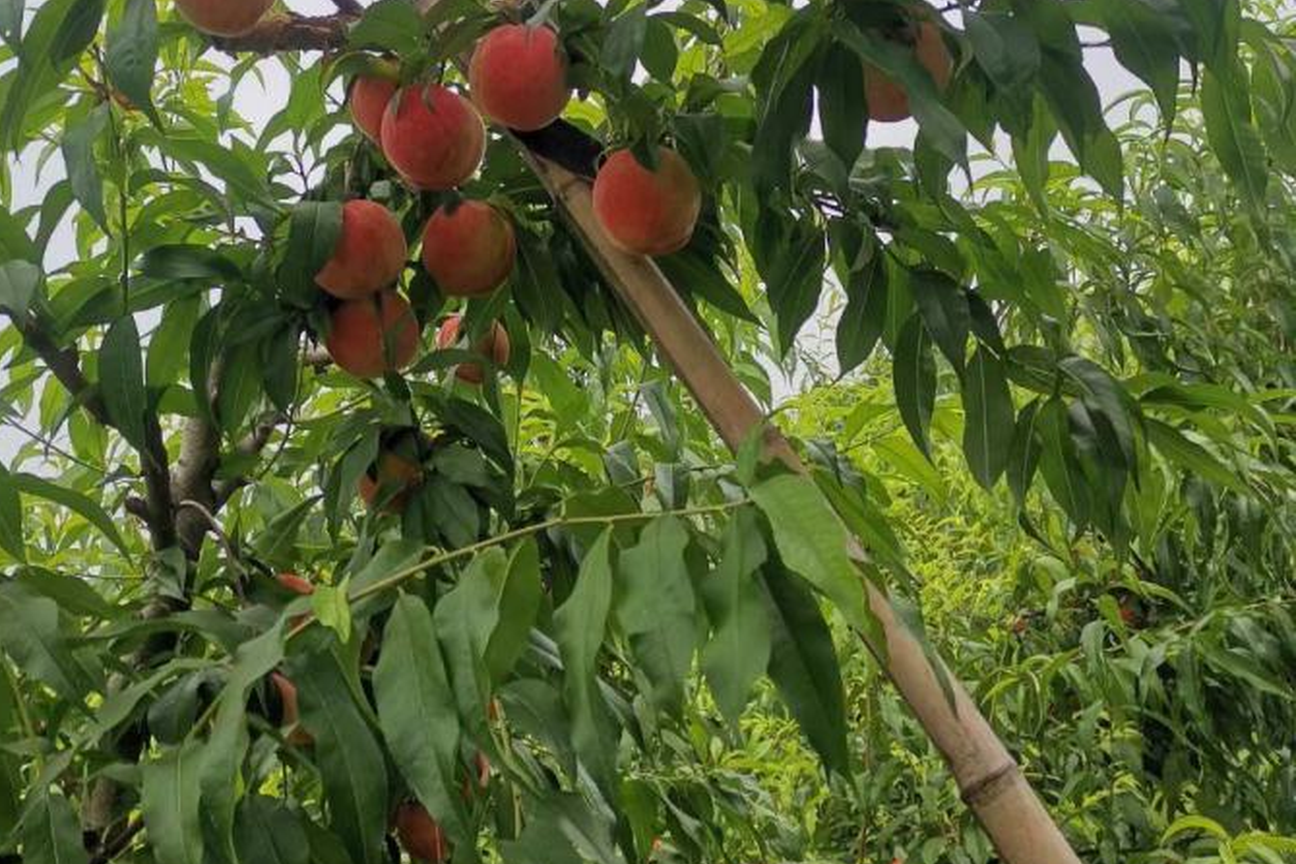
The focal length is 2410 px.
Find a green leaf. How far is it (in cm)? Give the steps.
Location: (586, 646)
Edge pixels: (582, 758), (599, 533)
Apparent size = sqrt((599 - 582)**2 + (758 - 533)**2) = 226 px
Physical size ~ 10.8 cm
Distance = focal length * physical size / apparent size = 2410 * 10.8 / 226 = 115.2 cm
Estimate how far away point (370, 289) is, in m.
1.503
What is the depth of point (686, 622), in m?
1.133
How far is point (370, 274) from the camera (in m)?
1.493
